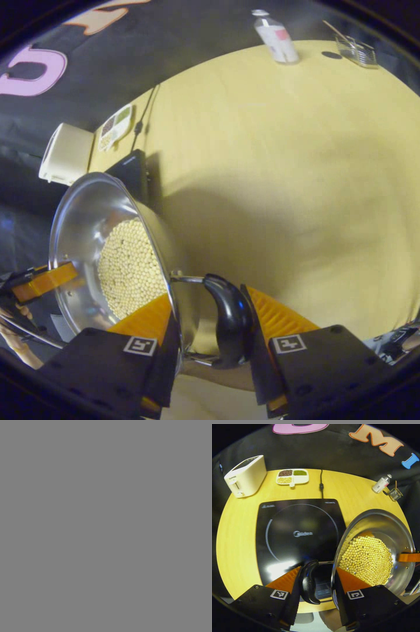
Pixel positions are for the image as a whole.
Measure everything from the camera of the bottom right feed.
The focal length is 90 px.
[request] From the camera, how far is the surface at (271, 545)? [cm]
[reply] 21.8 cm
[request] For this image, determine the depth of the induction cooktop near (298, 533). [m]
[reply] 0.241 m
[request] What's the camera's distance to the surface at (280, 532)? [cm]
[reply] 23.5 cm
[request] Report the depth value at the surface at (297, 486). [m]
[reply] 0.365 m
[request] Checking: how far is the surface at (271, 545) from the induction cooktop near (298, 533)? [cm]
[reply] 7.9 cm
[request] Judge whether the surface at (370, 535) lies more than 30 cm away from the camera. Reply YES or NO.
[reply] NO
